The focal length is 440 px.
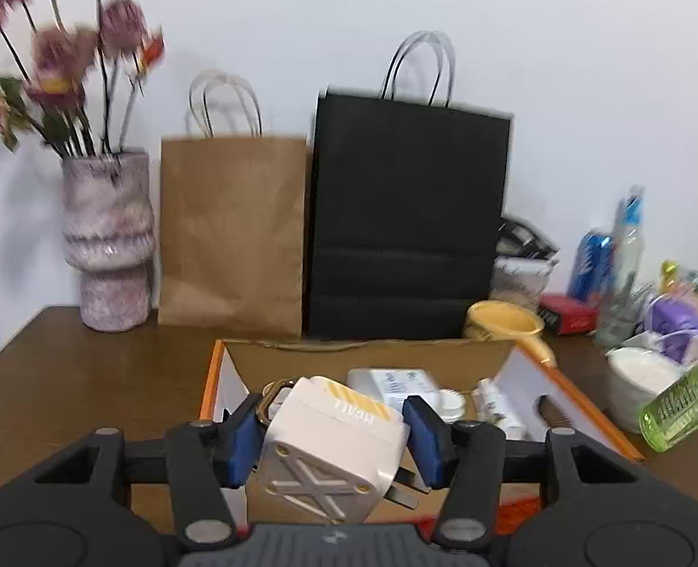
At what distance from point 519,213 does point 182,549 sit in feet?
2.411

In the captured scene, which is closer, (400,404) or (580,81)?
(400,404)

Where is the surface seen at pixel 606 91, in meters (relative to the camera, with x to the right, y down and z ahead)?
(0.473, -0.354, 0.637)

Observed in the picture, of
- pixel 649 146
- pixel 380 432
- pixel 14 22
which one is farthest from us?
pixel 649 146

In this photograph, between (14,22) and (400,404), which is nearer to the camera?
(400,404)

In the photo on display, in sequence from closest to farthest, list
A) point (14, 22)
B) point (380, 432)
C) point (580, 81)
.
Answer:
point (380, 432) < point (14, 22) < point (580, 81)

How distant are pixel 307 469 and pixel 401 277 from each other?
0.468 m

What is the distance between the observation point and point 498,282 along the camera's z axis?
24.25 inches

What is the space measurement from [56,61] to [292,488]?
45.8 centimetres

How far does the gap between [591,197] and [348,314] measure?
50.9cm

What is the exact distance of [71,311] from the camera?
58.1cm

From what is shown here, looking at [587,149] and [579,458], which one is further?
[587,149]

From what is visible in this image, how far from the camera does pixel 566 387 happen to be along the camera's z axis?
0.379m

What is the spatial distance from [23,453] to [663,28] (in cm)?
121.3

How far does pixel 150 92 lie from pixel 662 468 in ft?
2.683

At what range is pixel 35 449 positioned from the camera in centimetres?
30.6

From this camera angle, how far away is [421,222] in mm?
557

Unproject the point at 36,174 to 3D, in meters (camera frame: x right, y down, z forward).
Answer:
(-0.499, -0.181, 0.549)

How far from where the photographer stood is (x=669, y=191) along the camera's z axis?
0.724 metres

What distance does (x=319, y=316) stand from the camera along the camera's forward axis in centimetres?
57.8

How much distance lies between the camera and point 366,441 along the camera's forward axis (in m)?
0.128

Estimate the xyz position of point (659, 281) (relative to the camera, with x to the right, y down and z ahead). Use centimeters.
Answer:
(67.9, -1.1, 77.2)

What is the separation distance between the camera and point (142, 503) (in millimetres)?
282
